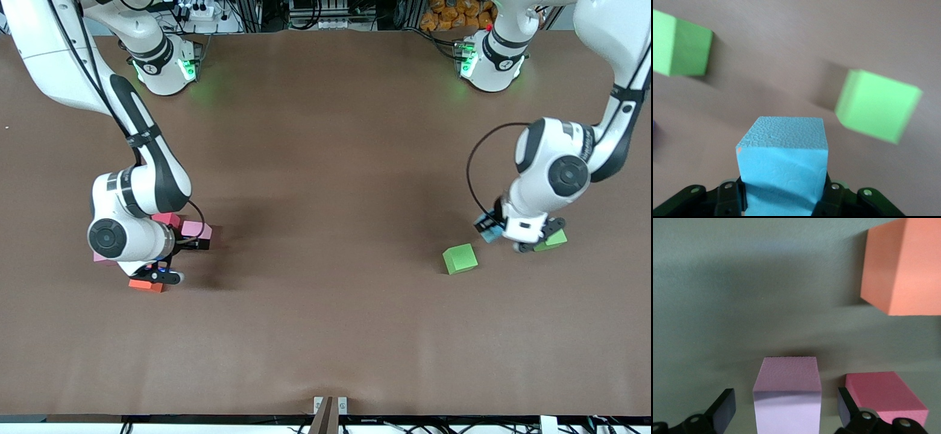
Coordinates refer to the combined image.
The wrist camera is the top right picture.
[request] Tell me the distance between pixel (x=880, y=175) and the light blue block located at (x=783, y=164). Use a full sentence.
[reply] The distance of pixel (x=880, y=175) from the light blue block located at (x=783, y=164) is about 212 mm.
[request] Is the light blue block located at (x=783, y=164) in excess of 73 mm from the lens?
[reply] yes
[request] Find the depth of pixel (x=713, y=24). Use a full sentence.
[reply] In this image, the depth of pixel (x=713, y=24) is roughly 228 mm.
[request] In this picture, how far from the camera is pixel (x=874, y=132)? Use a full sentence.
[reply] The distance from the camera to pixel (x=874, y=132) comes out to 182 mm.
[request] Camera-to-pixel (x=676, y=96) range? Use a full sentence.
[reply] In this image, the depth of pixel (x=676, y=96) is roughly 256 mm.
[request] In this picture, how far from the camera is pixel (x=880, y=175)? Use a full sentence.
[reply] Looking through the camera, pixel (x=880, y=175) is about 259 mm away.
